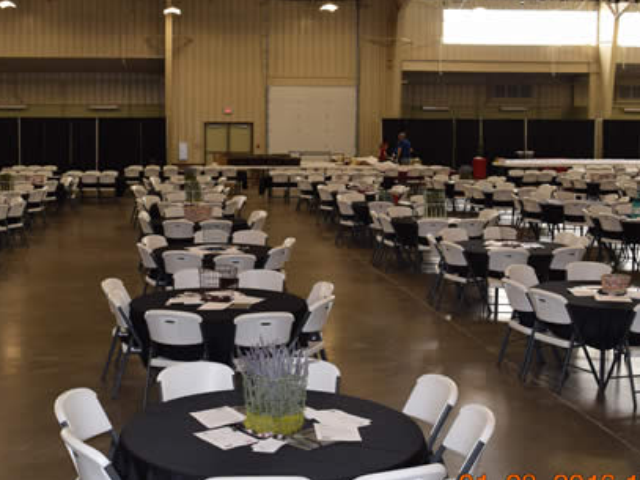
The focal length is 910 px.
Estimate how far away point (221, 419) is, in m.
3.842
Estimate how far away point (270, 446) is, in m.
3.508
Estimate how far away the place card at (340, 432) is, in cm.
363.7
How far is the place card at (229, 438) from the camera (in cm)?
359.4
